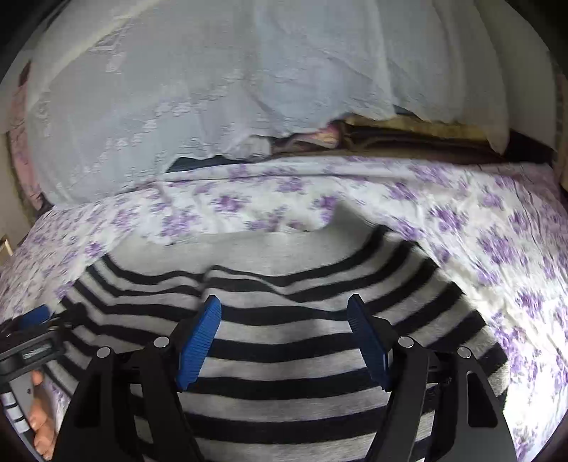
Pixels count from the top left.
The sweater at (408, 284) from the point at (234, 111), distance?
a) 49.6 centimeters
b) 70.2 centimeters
a)
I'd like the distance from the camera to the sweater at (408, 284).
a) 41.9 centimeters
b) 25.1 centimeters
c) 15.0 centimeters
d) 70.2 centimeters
c)
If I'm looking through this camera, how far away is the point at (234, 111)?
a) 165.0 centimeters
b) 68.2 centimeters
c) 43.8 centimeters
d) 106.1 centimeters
c)
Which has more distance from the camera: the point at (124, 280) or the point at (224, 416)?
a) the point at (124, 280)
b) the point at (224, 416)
a)
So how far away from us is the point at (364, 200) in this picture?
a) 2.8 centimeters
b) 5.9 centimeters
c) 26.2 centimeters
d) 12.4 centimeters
c)
